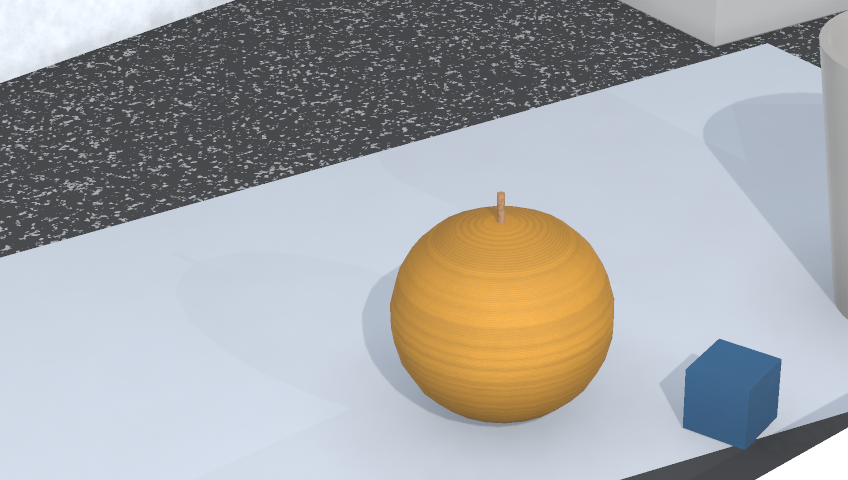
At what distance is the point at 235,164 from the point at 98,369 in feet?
7.351

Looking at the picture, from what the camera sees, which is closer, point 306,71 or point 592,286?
point 592,286

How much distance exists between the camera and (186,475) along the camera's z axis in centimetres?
55.0

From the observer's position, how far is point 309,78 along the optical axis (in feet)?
10.292

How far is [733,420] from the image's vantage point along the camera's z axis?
1.806ft

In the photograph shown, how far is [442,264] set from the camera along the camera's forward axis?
54.2cm

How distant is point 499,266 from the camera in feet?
1.757

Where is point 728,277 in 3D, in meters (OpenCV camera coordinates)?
(0.113, 0.014, 0.650)

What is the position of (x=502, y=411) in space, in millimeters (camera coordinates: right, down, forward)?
(25, 54, 547)

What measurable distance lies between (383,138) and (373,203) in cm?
219.8

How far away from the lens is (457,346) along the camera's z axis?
0.535m

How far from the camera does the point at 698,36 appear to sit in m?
3.236

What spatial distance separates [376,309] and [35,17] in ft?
8.724

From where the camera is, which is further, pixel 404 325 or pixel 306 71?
pixel 306 71

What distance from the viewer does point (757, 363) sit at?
1.822ft

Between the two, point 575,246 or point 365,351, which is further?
point 365,351

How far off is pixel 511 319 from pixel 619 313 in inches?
4.25

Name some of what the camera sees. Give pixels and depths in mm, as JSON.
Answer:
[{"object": "cube", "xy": [731, 393], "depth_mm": 546}]
